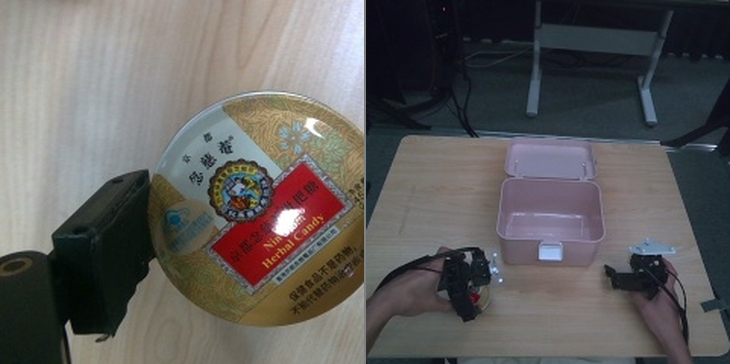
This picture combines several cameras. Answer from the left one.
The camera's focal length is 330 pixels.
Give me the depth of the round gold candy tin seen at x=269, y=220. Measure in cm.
8.4 centimeters
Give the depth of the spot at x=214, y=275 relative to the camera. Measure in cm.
9.1 centimeters
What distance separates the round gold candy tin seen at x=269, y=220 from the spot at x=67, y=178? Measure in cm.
10.7 centimeters
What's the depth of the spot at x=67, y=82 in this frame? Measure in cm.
15.2 centimeters
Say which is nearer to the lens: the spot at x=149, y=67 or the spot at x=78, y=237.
the spot at x=78, y=237
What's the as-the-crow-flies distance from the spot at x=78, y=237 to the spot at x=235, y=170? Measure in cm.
3.9 centimeters
